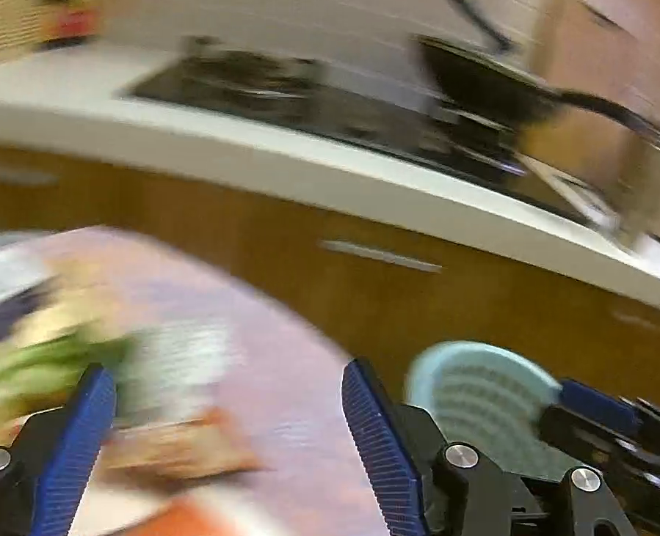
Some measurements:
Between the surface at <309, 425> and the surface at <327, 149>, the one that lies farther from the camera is the surface at <327, 149>.
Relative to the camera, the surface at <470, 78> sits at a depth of 64.5 cm.
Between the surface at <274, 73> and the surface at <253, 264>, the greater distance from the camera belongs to the surface at <274, 73>.
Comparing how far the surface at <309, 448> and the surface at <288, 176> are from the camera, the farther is the surface at <288, 176>.
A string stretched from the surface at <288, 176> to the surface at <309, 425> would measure 26.4 cm.
